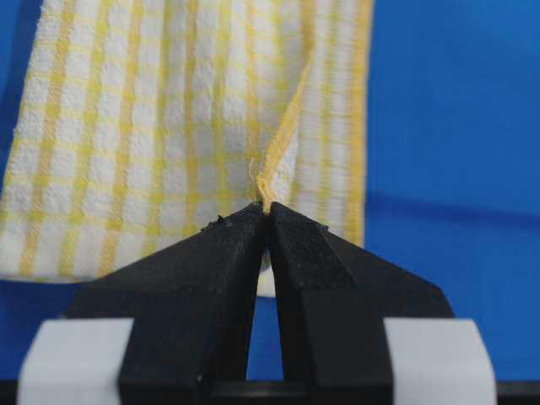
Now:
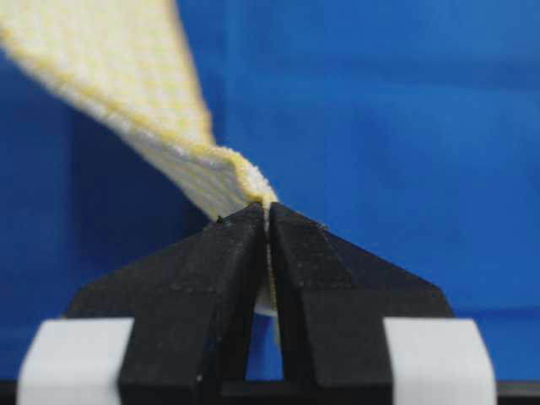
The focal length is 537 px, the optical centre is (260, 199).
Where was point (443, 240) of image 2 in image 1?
[493, 140]
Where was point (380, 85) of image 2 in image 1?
out of view
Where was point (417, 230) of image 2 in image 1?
[464, 124]
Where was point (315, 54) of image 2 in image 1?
out of view
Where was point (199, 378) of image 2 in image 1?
on the gripper
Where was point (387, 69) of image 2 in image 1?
out of view
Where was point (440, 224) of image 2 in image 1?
[490, 121]
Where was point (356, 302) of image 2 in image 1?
on the gripper
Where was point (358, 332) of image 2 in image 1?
on the gripper
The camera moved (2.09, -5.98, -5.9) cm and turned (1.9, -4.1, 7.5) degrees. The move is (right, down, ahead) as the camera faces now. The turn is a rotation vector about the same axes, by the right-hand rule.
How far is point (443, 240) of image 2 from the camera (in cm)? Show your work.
Same point in image 1: (493, 140)
Lens distortion: small
Corrected for the turn = (493, 140) rotated by (-1.9, 4.1, -7.5) degrees = (530, 123)
Disparity in y = 123 - 240 = -117 px
Pixels from centre = 123 - 199 = -76 px
Depth = (focal length × move down - pixels from centre × move ahead) / disparity = (537 × (-5.98) - (-76) × (-5.9)) / (-117) = (-3211.26 - 448.4) / (-117) = -3659.66 / (-117) = 31.3 cm
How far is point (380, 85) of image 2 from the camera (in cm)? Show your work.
Same point in image 1: out of view, so can't triangulate
Estimated depth ≈ 34.7 cm
